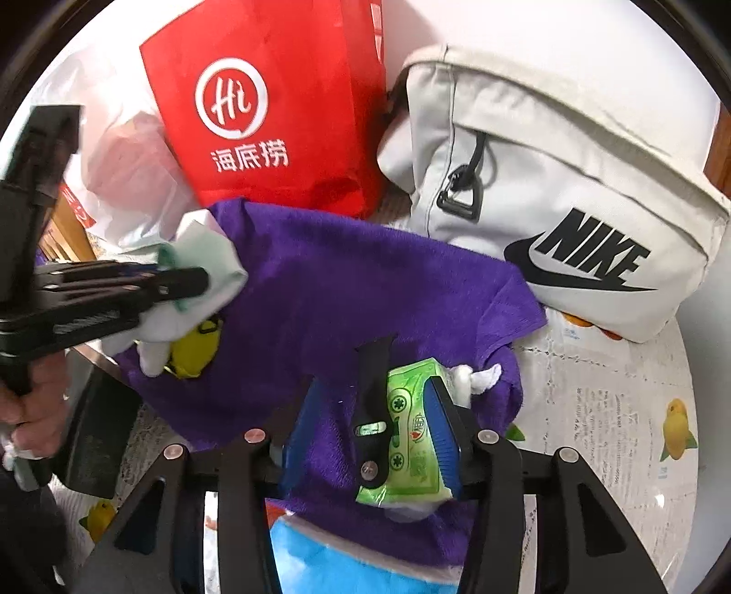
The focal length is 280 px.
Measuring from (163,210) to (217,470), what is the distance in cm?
35.4

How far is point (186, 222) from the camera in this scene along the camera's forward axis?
0.207 metres

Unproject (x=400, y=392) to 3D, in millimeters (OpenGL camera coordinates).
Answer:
(15, -43, -144)

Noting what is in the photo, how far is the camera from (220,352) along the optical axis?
0.199m

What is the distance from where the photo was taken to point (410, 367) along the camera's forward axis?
15.0 cm

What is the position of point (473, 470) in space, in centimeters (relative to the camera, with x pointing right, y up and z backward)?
(2.9, -4.5, -6.6)

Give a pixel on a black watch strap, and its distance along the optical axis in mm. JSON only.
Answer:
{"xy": [372, 393], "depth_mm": 151}

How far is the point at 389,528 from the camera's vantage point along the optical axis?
11.0 cm

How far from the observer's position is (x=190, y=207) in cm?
30.5

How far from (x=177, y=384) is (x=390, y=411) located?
0.159m

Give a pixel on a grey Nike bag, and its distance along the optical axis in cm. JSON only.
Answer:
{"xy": [562, 192], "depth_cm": 14.0}

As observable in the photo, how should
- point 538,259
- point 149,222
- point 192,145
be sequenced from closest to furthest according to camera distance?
point 538,259 → point 192,145 → point 149,222

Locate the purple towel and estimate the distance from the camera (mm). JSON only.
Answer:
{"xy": [342, 283], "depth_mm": 236}

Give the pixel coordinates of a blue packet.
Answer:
[347,567]

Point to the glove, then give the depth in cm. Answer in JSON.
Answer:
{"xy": [201, 256], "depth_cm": 16.7}

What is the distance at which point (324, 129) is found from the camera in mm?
196

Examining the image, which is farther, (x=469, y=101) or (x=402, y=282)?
(x=402, y=282)

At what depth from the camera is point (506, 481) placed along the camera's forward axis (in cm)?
5.6

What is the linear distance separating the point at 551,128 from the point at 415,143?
105 millimetres

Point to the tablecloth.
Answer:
[607,411]

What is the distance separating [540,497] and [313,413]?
84 mm

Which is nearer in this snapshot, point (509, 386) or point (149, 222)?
point (509, 386)

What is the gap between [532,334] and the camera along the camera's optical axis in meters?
0.200
